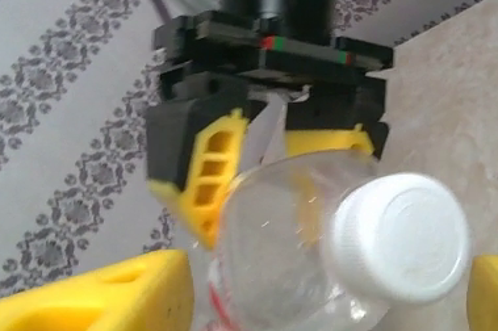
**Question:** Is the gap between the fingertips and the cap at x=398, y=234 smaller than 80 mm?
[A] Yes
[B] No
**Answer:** A

